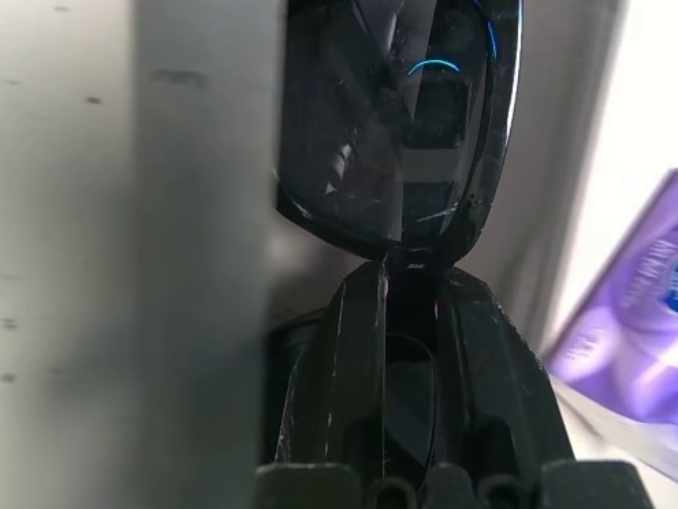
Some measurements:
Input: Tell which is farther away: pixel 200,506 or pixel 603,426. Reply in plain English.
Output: Of pixel 200,506 and pixel 603,426, the more distant from the viewpoint is pixel 603,426.
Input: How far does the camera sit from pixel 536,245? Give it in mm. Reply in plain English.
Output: The distance between the lens and pixel 536,245 is 136 mm.
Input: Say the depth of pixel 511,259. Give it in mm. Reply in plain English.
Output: The scene depth at pixel 511,259 is 142 mm.
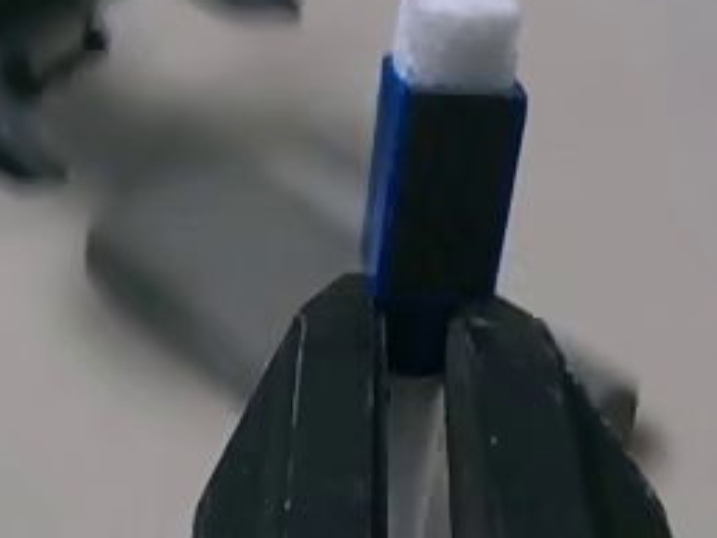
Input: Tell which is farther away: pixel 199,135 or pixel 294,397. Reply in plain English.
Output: Of pixel 199,135 and pixel 294,397, the more distant from the viewpoint is pixel 199,135.
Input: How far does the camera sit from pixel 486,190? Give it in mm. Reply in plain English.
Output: The distance between the lens and pixel 486,190 is 113 mm.
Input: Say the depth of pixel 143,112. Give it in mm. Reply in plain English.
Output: The scene depth at pixel 143,112 is 392 mm.
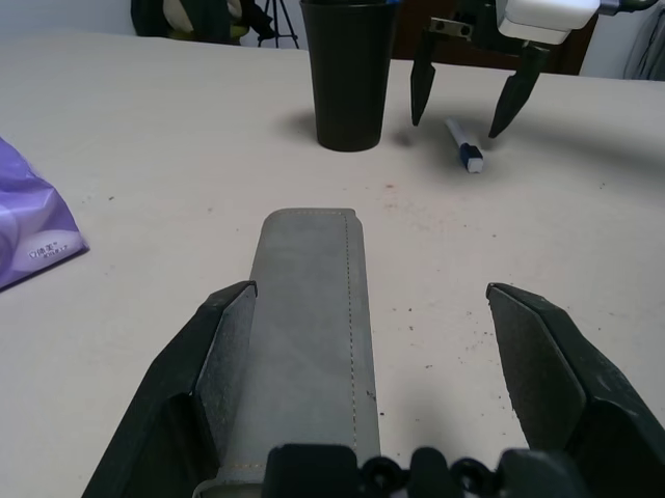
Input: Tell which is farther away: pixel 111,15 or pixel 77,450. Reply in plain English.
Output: Of pixel 111,15 and pixel 77,450, the more distant from the viewpoint is pixel 111,15.
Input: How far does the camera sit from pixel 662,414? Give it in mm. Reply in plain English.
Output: The distance between the lens and pixel 662,414 is 162 mm.
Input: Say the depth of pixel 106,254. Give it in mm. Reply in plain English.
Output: The scene depth at pixel 106,254 is 253 mm.
